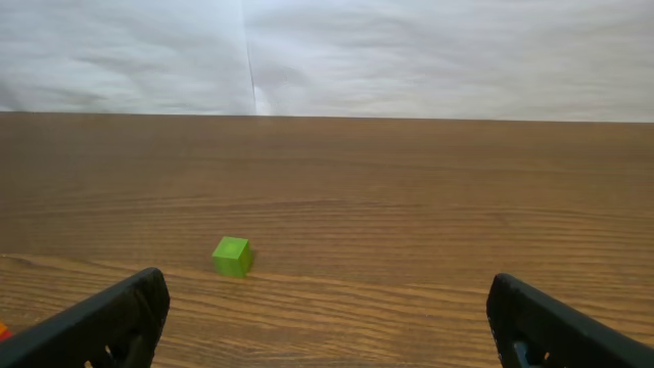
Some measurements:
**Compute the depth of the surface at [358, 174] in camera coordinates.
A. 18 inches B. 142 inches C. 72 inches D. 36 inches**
A. 18 inches

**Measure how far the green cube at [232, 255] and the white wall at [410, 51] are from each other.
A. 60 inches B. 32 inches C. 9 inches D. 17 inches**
D. 17 inches

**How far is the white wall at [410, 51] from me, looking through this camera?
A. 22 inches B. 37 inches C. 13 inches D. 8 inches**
A. 22 inches

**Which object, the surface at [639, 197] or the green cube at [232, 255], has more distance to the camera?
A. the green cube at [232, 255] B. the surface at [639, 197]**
B. the surface at [639, 197]

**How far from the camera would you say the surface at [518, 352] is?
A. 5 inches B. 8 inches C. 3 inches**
C. 3 inches

